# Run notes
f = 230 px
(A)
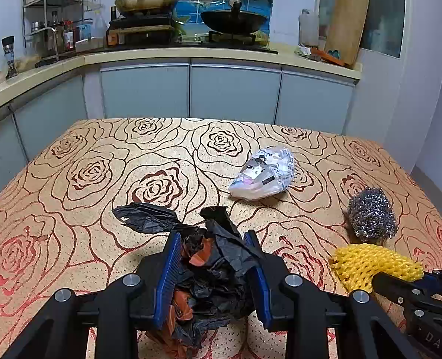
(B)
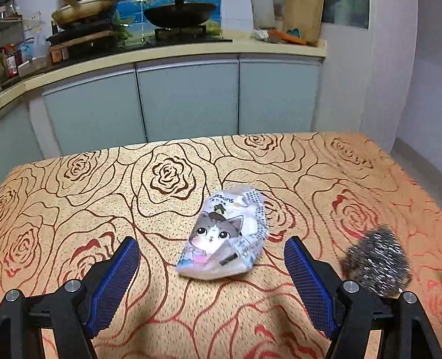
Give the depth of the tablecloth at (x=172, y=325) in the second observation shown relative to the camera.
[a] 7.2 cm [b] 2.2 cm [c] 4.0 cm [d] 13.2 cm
[d] 13.2 cm
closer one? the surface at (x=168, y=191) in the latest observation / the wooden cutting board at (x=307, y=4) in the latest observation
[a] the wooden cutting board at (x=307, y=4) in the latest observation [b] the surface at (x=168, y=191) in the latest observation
[b] the surface at (x=168, y=191) in the latest observation
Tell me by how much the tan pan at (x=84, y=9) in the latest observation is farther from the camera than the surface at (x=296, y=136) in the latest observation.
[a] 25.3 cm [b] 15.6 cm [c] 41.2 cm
[a] 25.3 cm
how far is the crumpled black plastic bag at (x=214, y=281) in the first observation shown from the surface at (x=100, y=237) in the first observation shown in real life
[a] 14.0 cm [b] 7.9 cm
[a] 14.0 cm
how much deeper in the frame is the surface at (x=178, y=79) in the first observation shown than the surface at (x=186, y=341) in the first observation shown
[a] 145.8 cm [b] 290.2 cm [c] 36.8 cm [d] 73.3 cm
[d] 73.3 cm
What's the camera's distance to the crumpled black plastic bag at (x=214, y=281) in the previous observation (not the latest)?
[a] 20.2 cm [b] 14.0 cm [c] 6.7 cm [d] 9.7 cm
[d] 9.7 cm
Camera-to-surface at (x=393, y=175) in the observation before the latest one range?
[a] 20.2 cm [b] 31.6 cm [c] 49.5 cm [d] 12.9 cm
[b] 31.6 cm
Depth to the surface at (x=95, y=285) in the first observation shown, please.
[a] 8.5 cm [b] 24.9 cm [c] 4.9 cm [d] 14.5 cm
[d] 14.5 cm
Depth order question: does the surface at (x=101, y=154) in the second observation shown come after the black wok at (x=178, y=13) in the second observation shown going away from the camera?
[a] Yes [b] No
[b] No
